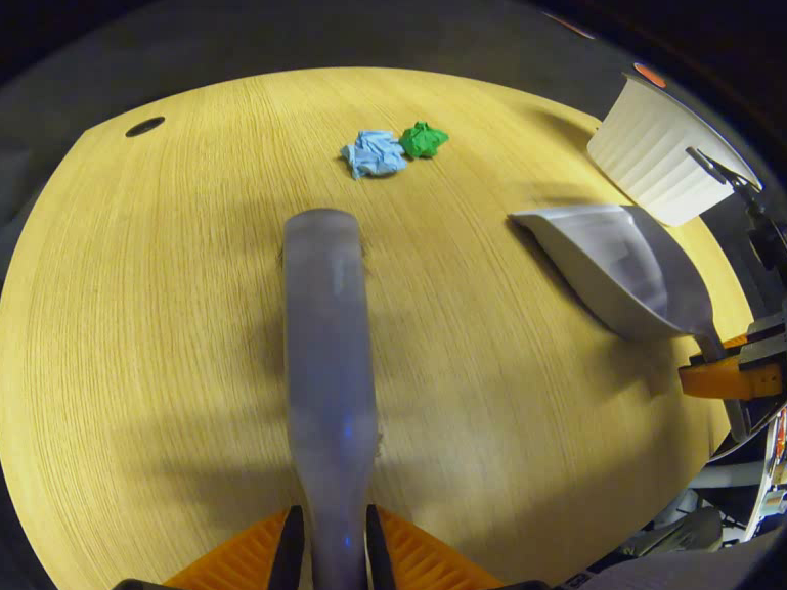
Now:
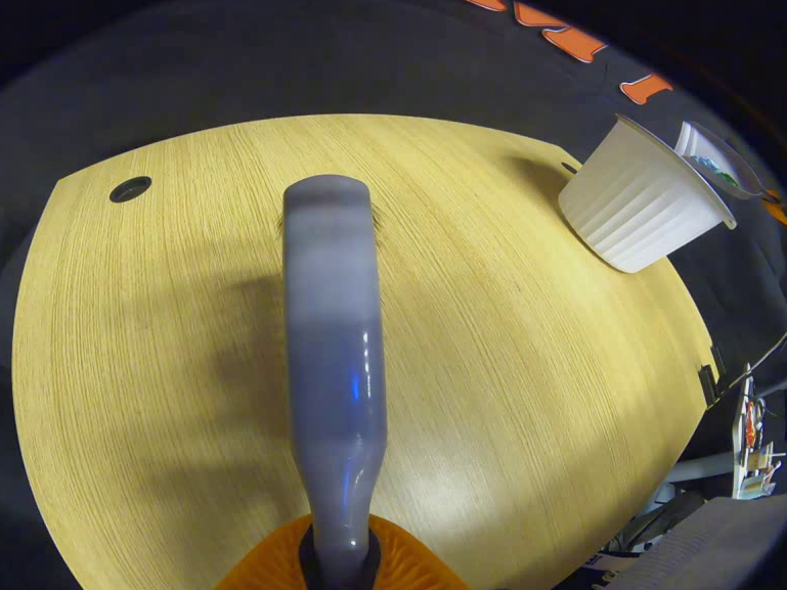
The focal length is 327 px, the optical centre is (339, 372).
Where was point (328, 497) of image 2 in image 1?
moved
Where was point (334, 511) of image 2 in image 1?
moved
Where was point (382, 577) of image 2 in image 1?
on the gripper
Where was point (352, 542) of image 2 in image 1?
on the gripper
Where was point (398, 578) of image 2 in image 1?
on the gripper
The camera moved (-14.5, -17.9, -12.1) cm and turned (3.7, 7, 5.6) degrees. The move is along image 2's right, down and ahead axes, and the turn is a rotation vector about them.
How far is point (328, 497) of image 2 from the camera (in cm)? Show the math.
Same point in image 1: it moved, so can't triangulate
Estimated depth ≈ 10.2 cm
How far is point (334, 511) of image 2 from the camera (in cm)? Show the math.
Same point in image 1: it moved, so can't triangulate
Estimated depth ≈ 10.2 cm
